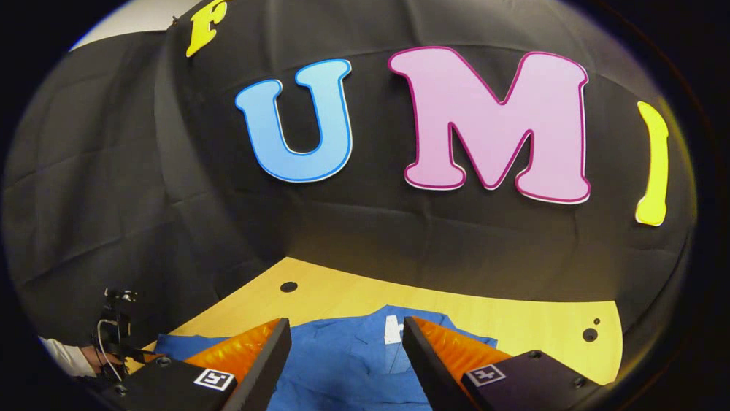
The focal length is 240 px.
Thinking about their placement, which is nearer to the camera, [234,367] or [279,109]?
[234,367]

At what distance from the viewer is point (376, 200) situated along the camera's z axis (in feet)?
1.66

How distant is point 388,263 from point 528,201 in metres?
0.38

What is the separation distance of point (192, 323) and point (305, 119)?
0.68m

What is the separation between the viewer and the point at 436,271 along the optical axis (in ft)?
1.74

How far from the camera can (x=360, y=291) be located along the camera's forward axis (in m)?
0.59

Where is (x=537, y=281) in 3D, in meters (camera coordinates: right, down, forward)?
(0.412, 0.188, 0.411)

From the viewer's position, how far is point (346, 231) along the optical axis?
59.2 centimetres

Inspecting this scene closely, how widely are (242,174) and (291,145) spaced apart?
0.734 feet

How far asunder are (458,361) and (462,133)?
37.1 cm

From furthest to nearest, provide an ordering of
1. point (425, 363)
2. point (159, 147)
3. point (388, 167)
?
point (159, 147)
point (388, 167)
point (425, 363)

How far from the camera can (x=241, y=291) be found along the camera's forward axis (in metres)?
0.60

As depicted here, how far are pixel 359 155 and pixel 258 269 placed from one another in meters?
0.74

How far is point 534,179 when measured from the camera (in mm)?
319

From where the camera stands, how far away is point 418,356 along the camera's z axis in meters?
0.10

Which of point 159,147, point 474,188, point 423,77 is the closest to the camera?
point 423,77

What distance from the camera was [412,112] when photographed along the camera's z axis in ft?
1.24

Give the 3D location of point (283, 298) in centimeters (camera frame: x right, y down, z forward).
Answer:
(-22.3, 29.1, 57.4)

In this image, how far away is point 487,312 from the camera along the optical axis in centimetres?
45.1

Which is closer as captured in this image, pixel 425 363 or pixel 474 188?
pixel 425 363

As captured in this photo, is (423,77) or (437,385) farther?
(423,77)

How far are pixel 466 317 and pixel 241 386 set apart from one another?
0.53m

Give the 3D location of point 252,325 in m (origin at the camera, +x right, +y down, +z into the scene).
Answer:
(-0.274, 0.335, 0.456)
